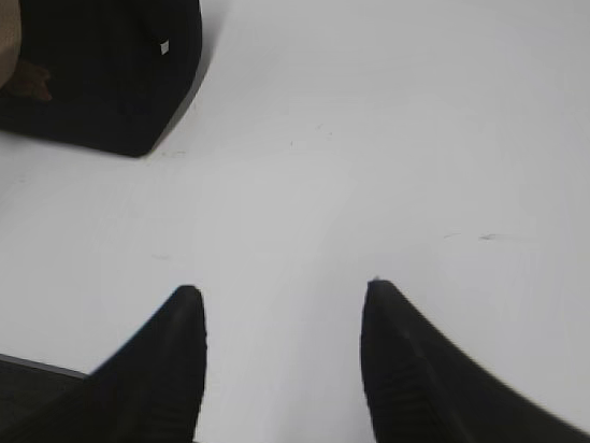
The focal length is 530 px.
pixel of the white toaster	not in this picture
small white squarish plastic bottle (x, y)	small white squarish plastic bottle not visible
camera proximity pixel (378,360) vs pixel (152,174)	pixel (378,360)
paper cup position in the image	no paper cup in view
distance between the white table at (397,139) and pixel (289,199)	10.6 cm
